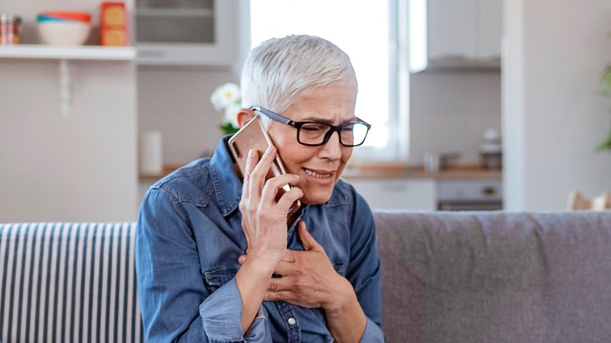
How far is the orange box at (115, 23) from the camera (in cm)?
309.8
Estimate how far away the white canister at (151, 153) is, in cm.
434.8
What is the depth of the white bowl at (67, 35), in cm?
304.5
